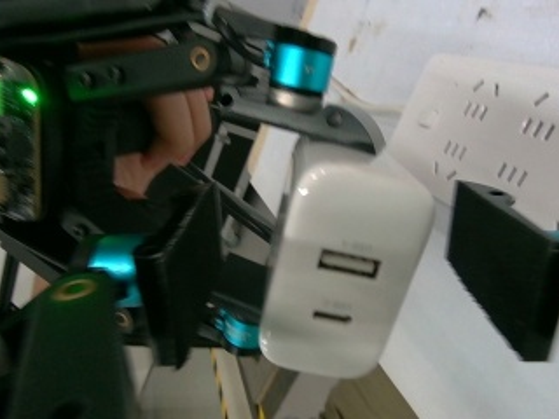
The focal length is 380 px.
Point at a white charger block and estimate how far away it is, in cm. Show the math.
Position in the image: (357, 224)
Edges: (275, 247), (403, 293)
Apparent size = √((403 - 275)² + (293 - 247)²) = 136 px
Real size ≈ 2.3 cm
Distance from the camera = focal length × real size / apparent size = 380 × 2.3 / 136 = 6.4 cm
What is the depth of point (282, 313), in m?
0.07
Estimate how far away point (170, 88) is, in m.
0.09
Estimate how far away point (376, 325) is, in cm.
6.7
